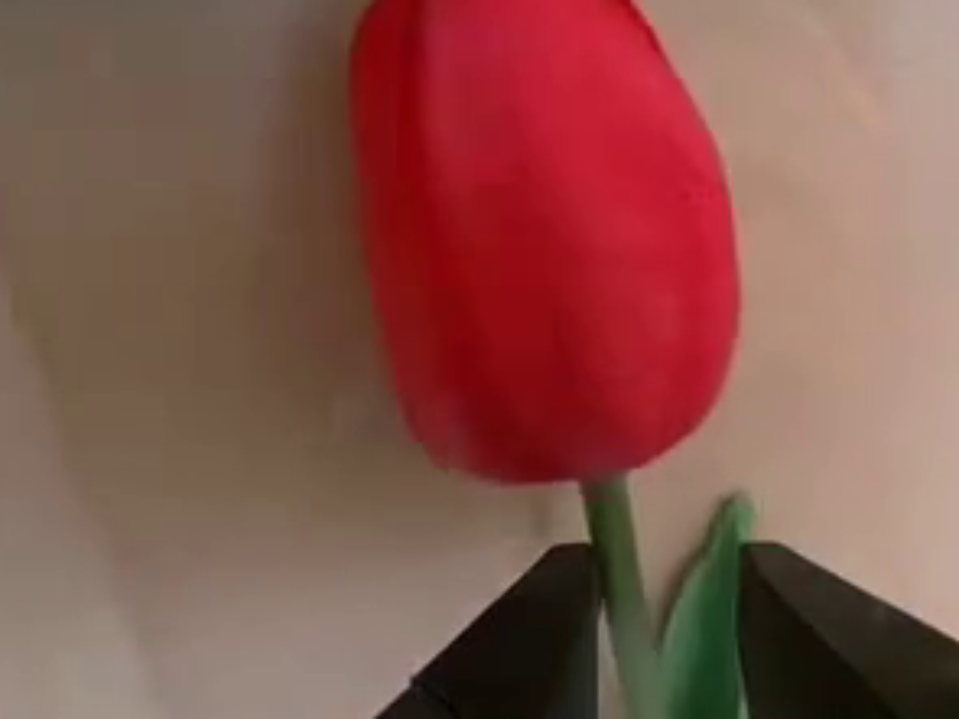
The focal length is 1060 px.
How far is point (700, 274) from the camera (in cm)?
8.9
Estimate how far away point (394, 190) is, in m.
0.09
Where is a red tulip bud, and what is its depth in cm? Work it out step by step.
Location: (547, 209)
Edges: (366, 219), (721, 181)
Size in the image = sqrt((721 - 366)^2 + (219 - 181)^2) = 357 px
Physical size ≈ 3.0 cm
Depth = focal length * physical size / size in the image = 1060 * 3.0 / 357 = 8.9 cm
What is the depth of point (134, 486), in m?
0.10
